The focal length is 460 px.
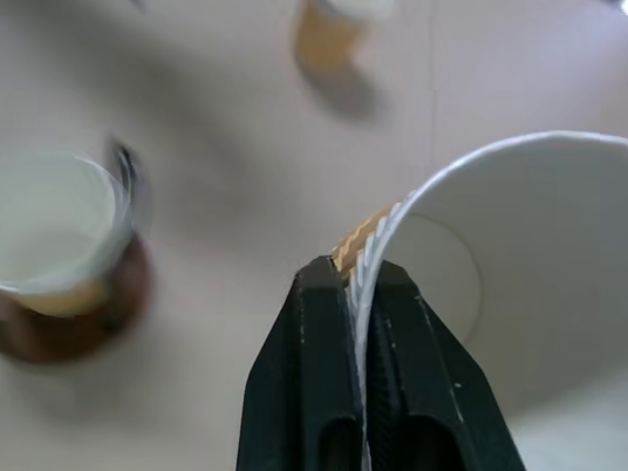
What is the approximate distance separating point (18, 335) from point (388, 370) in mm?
256

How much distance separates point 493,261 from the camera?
0.13 metres

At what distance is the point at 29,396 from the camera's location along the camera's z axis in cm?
24.6

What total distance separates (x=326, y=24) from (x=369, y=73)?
8.1 cm

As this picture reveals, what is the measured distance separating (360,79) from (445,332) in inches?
15.75

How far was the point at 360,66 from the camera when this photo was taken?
1.439 feet

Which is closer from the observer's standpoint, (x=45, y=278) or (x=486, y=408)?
(x=486, y=408)

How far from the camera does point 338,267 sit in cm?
8.4

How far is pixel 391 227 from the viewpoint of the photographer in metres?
0.08

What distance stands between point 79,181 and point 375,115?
288 mm

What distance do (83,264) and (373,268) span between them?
0.16 m

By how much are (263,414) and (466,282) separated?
0.312 feet

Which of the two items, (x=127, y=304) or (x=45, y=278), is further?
(x=127, y=304)

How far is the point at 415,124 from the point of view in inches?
17.33

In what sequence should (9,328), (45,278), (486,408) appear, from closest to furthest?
(486,408), (45,278), (9,328)

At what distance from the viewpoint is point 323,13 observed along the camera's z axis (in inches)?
14.41

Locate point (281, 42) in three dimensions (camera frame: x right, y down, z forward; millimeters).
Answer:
(-29, -174, 411)

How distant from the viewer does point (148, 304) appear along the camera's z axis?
0.944ft

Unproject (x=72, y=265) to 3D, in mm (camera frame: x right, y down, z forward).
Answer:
(-103, 13, 192)

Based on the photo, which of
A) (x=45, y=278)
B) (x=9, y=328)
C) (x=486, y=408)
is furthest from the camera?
(x=9, y=328)

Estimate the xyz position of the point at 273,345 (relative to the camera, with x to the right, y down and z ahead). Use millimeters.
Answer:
(-6, 16, 68)

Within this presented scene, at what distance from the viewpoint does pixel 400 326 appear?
0.221 feet

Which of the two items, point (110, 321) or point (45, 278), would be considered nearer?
point (45, 278)
